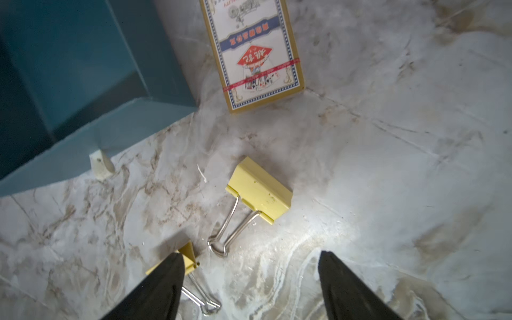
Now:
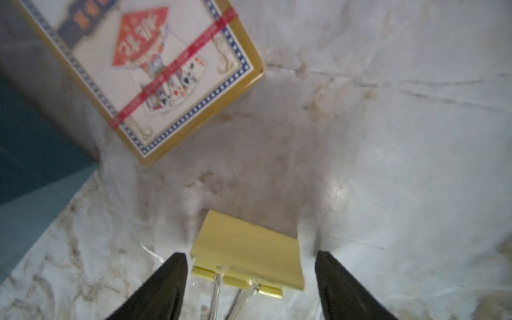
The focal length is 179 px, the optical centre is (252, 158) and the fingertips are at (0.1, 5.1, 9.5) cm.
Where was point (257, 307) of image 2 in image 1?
[252, 235]
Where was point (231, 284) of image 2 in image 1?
[246, 204]
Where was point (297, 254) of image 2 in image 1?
[289, 201]
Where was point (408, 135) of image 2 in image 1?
[371, 149]
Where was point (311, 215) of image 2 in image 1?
[304, 180]
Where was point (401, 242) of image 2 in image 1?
[354, 218]
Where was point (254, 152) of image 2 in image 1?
[283, 131]
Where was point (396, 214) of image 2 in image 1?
[355, 197]
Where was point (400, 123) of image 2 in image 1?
[368, 141]
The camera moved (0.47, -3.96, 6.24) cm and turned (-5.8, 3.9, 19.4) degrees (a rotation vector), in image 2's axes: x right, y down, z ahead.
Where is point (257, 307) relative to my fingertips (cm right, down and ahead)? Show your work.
Match in image 1: (252, 235)
Lens distortion: small
Without the rotation = (252, 235) rotated by (5.8, -3.9, -19.4) degrees = (262, 212)
Disparity in y = 212 - 307 = -95 px
Pixels from centre = 212 - 158 = 54 px
Depth = (focal length * move down - pixels from centre * move ahead) / disparity = (179 * (-3.96) - 54 * 6.24) / (-95) = (-708.84 - 336.96) / (-95) = -1045.8 / (-95) = 11.0 cm
Right of the camera: about 0.3 cm
Down from the camera: about 8.5 cm
Offset = (right, down, depth) - fingertips = (0.3, 8.5, 11.0) - (0.1, 5.1, 9.5) = (0.2, 3.4, 1.5) cm
Is that point where the fingertips would close? no
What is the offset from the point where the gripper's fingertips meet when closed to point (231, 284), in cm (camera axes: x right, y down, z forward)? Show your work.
Match in image 1: (246, 204)
Lens distortion: small
Without the rotation = (246, 204) rotated by (5.8, -3.9, -19.4) degrees = (247, 187)
Disparity in y = 187 - 284 = -97 px
Pixels from centre = 187 - 158 = 29 px
Depth = (focal length * move down - pixels from centre * move ahead) / disparity = (179 * (-3.96) - 29 * 6.24) / (-97) = (-708.84 - 180.96) / (-97) = -889.8 / (-97) = 9.2 cm
Right of the camera: about -1.0 cm
Down from the camera: about 6.0 cm
Offset = (right, down, depth) - fingertips = (-1.0, 6.0, 9.2) - (0.1, 5.1, 9.5) = (-1.1, 0.9, -0.3) cm
Is that point where the fingertips would close? yes
